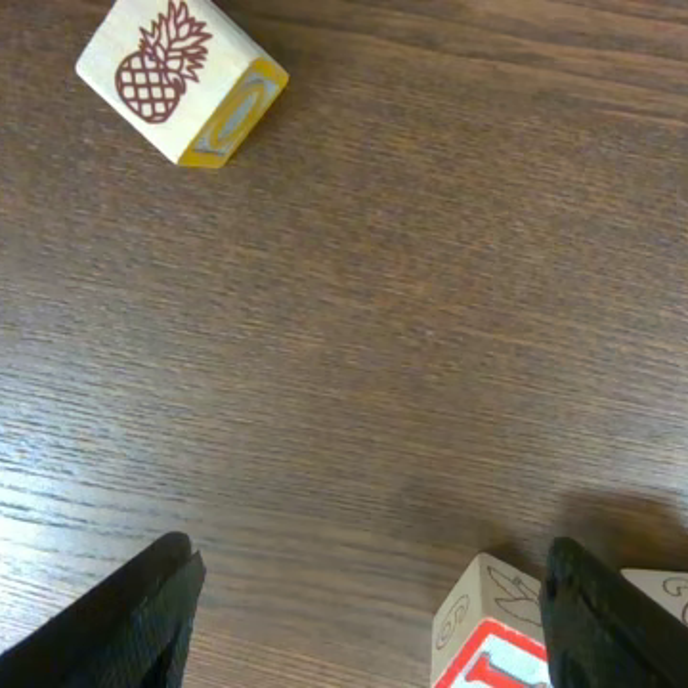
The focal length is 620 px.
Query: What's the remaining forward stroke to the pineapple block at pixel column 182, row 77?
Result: ~7.1 cm.
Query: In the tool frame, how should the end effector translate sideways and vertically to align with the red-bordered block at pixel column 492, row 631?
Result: 3.2 cm right, 5.9 cm down.
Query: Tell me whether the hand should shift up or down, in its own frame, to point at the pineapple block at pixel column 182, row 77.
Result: Up.
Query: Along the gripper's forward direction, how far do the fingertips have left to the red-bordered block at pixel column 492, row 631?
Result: ~3.9 cm.
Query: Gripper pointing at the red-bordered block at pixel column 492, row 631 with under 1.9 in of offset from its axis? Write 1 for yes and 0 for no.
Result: 0
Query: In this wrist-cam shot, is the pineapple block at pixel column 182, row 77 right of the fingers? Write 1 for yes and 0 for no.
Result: 0
